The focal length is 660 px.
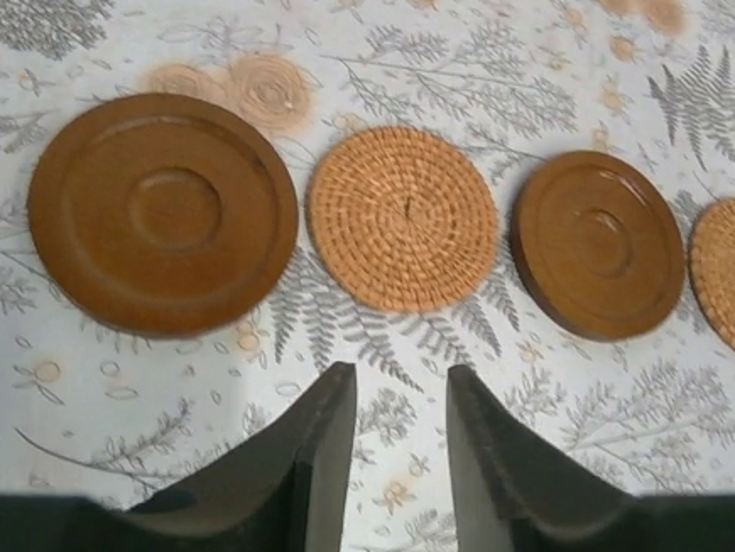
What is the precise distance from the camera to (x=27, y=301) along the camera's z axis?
26.7 cm

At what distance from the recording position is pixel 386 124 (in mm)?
343

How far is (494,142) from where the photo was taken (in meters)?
0.361

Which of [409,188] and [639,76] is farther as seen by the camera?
[639,76]

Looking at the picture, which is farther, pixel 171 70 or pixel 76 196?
pixel 171 70

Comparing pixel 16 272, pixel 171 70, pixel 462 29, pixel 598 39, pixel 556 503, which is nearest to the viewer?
pixel 556 503

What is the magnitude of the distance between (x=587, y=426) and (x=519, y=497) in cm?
27.4

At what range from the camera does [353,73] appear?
13.63 inches

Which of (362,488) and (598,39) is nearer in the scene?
(362,488)

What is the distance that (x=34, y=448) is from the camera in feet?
0.828

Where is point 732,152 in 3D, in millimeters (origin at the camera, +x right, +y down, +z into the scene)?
(242, -82, 419)

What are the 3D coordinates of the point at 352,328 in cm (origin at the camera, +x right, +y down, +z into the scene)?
(-0.7, 2.4, 30.4)

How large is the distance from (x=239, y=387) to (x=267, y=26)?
183 millimetres

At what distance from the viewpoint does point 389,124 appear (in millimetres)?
344

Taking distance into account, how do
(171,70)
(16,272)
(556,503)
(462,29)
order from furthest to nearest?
1. (462,29)
2. (171,70)
3. (16,272)
4. (556,503)

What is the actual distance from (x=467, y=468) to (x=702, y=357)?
0.319 meters

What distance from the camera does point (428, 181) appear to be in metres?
0.333

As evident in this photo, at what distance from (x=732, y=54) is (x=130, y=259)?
1.387 feet

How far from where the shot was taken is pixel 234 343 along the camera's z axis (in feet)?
0.939

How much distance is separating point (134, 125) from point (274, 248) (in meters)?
0.079

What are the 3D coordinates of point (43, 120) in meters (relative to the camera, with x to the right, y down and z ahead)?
(-0.138, -0.066, 0.290)

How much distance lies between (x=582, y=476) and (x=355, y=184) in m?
0.250

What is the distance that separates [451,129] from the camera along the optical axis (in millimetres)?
354
